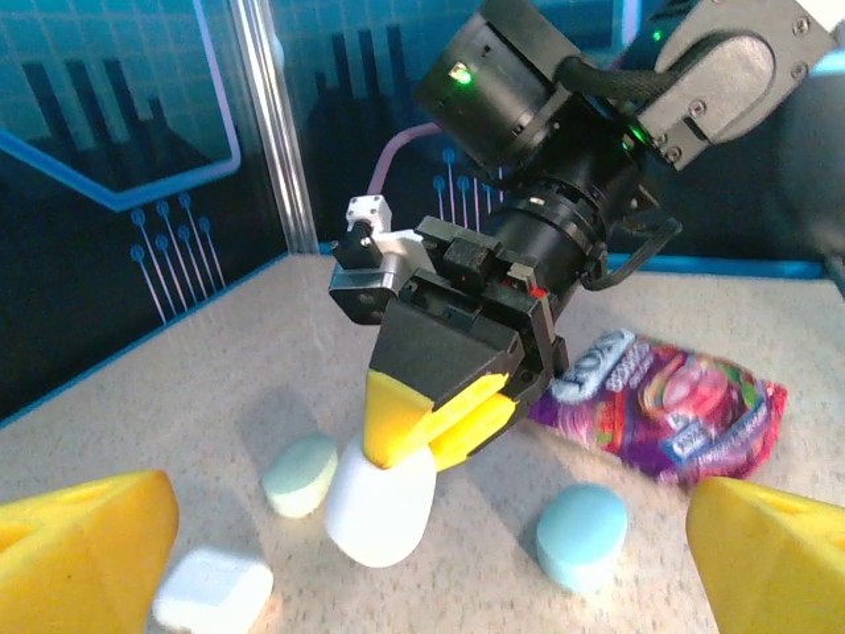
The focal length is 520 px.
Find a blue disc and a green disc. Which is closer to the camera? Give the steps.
Blue disc: at (581, 535), depth: about 26.6 cm
Green disc: at (299, 476), depth: about 33.1 cm
Comparison: 26.6 < 33.1
Closer: blue disc
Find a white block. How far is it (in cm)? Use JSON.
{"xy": [211, 591], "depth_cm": 26.5}
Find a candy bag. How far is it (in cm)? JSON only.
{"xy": [667, 403], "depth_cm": 33.3}
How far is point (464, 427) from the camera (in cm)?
23.6
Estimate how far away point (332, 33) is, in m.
0.703
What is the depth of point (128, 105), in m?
0.591
